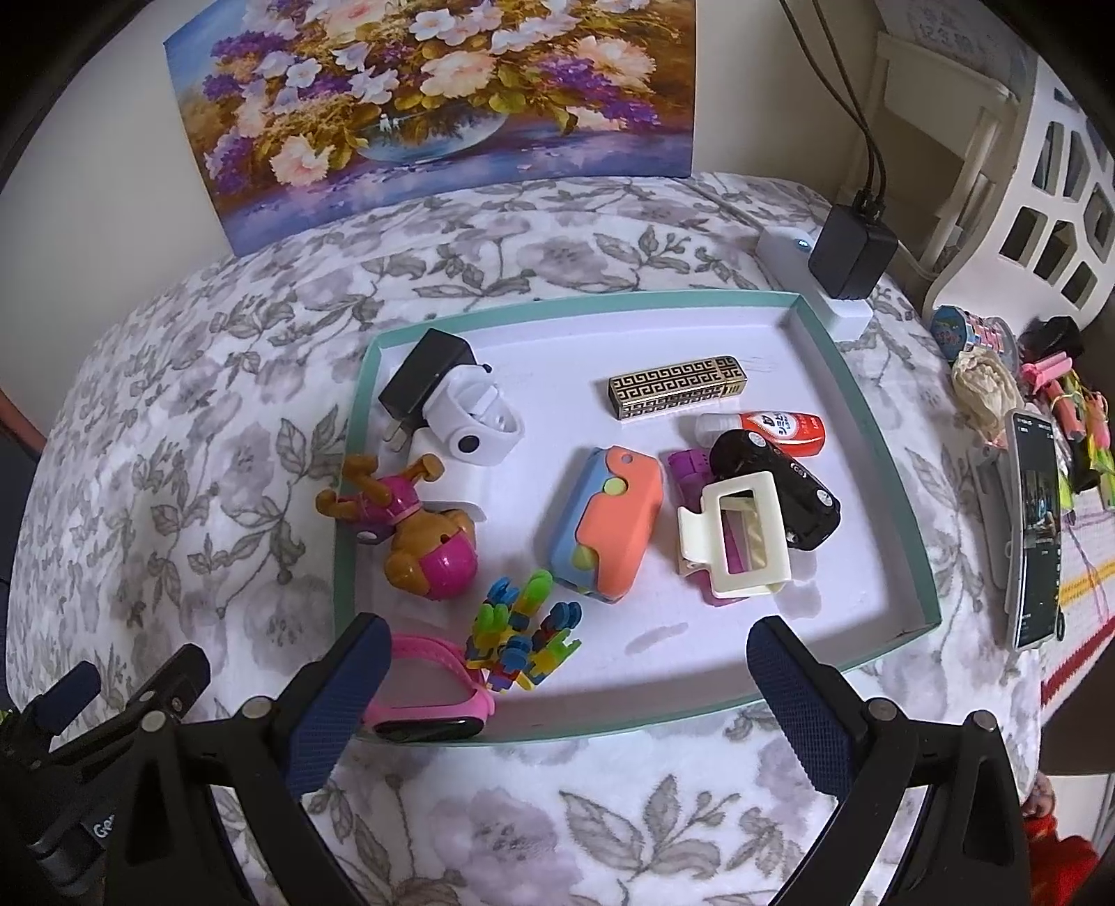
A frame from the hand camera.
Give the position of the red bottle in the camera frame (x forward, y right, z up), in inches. (8.1, 4.4, 1.3)
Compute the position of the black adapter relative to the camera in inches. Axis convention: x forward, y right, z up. (8.0, 7.6, 6.3)
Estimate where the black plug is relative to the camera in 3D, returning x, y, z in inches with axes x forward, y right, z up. (8.2, -2.9, 2.3)
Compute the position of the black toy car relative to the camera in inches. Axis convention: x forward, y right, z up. (7.3, 4.2, 0.0)
